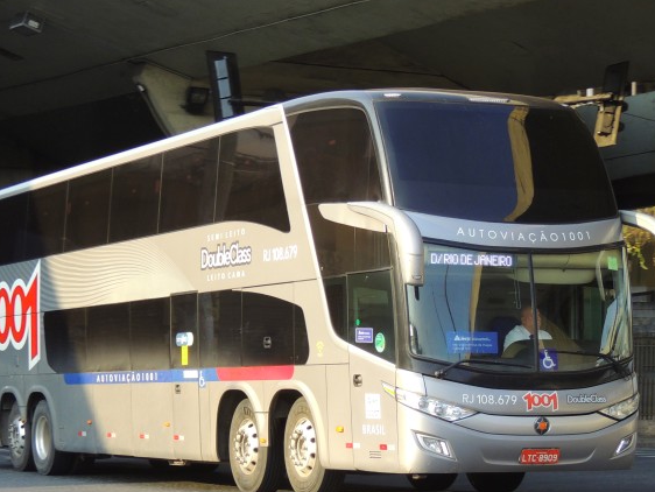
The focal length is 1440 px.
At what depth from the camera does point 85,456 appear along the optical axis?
67.2ft

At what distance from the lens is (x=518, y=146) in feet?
45.2

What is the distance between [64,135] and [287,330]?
93.6 feet

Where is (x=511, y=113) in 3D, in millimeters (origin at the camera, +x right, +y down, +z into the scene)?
(1783, -1285, 14051)

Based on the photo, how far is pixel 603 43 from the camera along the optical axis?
2840 cm

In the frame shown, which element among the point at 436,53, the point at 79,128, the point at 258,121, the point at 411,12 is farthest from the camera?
the point at 79,128

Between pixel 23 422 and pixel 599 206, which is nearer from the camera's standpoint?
pixel 599 206

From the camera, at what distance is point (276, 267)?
14738 millimetres

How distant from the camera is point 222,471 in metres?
20.4

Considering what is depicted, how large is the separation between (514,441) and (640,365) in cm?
1593

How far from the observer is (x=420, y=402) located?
1263cm

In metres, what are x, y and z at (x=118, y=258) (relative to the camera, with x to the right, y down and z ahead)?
(-2.63, 0.15, 18.14)

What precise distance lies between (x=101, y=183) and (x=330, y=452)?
21.4ft

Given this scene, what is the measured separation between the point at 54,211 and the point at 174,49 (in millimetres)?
9586

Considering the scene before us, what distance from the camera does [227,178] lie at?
622 inches

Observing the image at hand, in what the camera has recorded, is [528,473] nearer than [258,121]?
No

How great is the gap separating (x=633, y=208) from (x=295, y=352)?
27437mm

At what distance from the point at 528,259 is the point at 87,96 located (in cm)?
2218

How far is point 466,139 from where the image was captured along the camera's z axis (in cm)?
1361

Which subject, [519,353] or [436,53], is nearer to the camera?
[519,353]

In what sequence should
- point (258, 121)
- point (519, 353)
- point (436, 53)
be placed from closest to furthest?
point (519, 353) → point (258, 121) → point (436, 53)

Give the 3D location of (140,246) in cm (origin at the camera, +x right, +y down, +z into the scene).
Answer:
(-229, 1, 1764)

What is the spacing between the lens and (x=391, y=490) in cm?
1664
